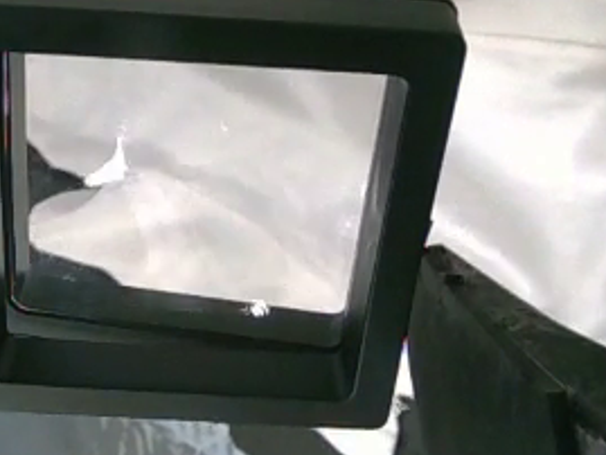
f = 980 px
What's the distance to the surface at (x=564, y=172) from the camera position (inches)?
10.6 in
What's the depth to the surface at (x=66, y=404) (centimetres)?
15.2 cm
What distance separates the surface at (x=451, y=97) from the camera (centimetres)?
12.9 cm
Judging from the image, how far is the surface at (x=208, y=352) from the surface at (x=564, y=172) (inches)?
5.8 in
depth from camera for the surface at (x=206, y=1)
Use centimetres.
12.2 cm
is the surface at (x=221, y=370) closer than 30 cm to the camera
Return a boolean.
true
